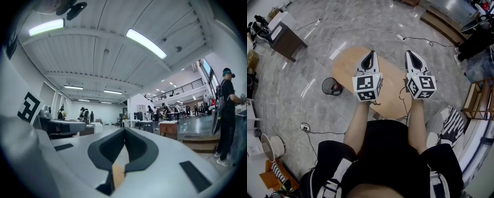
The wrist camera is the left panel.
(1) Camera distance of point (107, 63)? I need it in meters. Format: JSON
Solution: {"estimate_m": 1.794}
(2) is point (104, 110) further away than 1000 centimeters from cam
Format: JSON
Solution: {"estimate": false}
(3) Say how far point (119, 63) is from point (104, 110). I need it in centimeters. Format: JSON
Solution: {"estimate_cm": 493.6}
